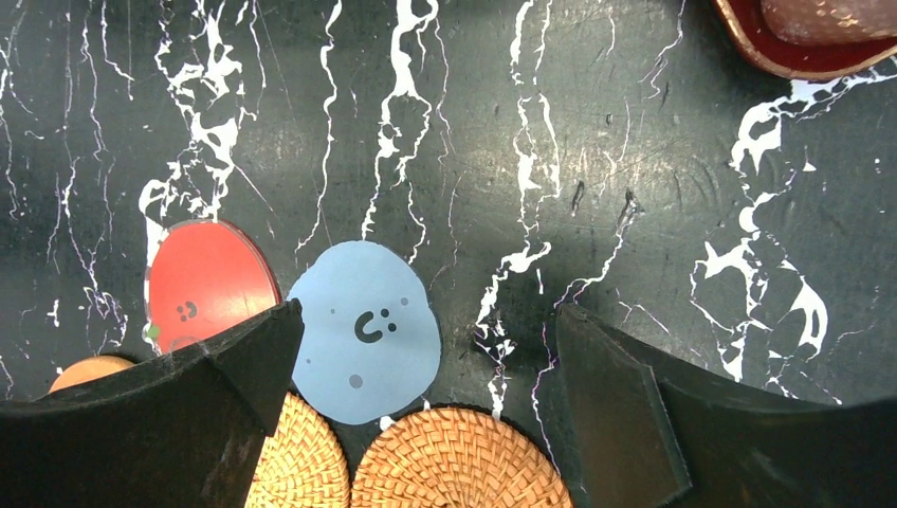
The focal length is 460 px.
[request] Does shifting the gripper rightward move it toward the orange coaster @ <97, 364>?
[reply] nope
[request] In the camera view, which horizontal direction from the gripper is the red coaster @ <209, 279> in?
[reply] left
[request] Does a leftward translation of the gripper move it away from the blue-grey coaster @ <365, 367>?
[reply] nope
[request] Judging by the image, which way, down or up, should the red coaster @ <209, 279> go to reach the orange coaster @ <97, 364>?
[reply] down
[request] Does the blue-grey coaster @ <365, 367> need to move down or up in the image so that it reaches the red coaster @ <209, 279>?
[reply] up
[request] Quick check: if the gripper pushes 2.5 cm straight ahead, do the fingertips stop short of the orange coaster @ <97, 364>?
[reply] yep
